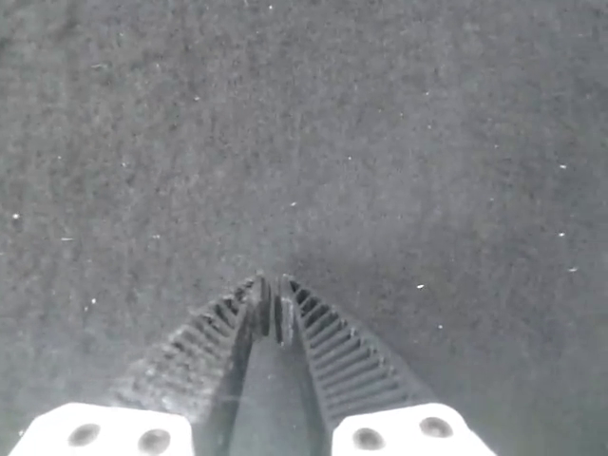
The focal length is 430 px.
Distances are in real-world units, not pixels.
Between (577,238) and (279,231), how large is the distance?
0.305 ft

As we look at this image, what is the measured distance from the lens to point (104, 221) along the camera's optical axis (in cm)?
13.0

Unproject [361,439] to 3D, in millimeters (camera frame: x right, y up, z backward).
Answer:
(8, -35, -72)

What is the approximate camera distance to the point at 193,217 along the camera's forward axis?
13.1 cm

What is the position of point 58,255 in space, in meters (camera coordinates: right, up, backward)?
(-0.076, -0.008, -0.130)

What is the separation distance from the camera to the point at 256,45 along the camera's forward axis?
0.14 m

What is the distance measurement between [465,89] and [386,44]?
29mm

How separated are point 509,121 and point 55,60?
0.14 metres

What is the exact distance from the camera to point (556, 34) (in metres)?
0.14

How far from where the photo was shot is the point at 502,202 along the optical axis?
5.26 inches

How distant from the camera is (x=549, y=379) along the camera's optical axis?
13.2 centimetres

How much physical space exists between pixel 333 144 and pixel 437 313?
61 mm

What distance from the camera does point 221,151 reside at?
132 mm

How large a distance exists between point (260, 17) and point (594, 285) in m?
0.14

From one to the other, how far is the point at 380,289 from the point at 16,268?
0.364ft

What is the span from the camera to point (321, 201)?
0.13m

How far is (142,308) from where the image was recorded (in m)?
0.13

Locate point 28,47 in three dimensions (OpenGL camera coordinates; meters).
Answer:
(-0.089, 0.056, -0.133)
